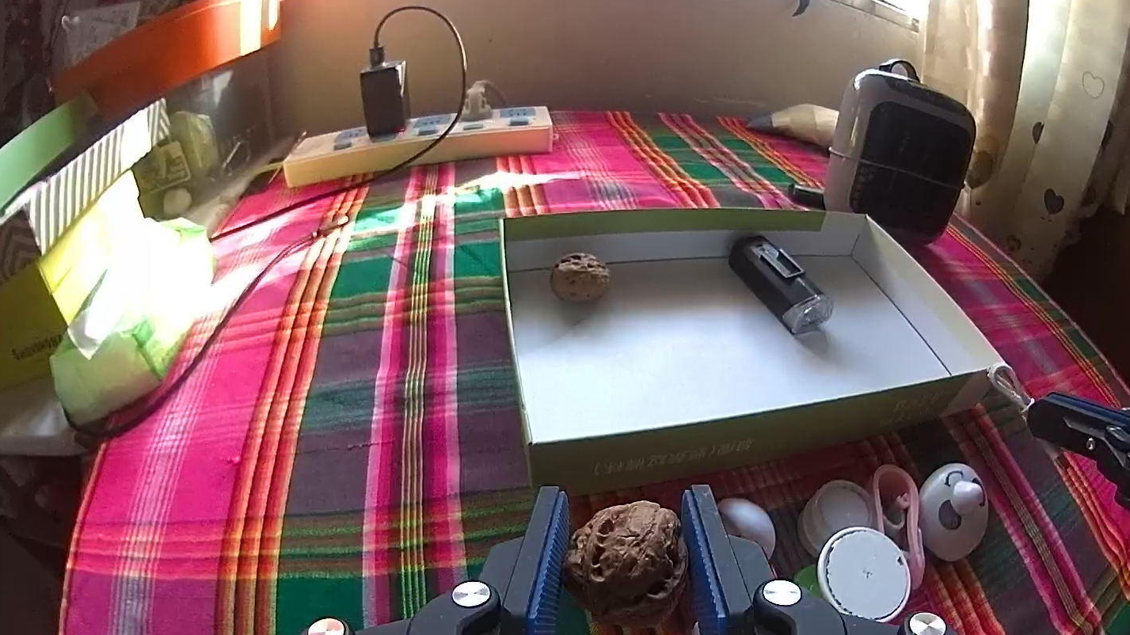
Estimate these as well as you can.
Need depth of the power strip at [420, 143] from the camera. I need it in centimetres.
36.2 centimetres
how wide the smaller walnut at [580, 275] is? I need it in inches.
1.2 inches
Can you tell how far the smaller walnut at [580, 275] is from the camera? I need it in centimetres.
23.0 centimetres
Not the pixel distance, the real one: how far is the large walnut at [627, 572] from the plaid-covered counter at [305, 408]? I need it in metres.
0.175 metres
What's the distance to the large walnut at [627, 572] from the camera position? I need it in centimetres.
9.5 centimetres
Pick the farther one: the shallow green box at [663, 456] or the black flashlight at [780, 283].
the black flashlight
